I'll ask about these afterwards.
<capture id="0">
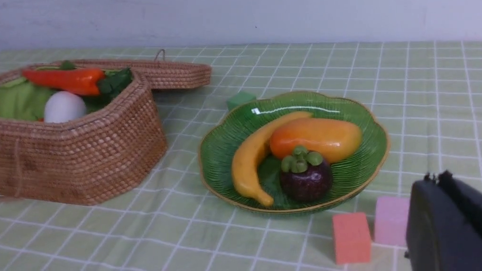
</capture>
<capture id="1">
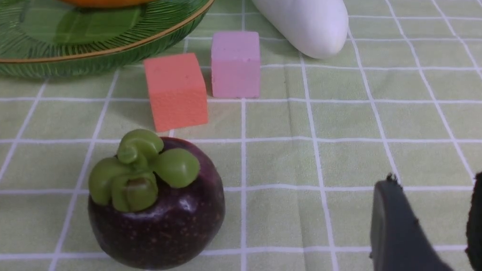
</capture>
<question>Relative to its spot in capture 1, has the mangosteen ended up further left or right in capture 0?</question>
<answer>right</answer>
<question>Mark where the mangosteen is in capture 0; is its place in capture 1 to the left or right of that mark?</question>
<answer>left</answer>
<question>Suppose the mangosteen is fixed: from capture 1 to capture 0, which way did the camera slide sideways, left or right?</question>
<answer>left</answer>
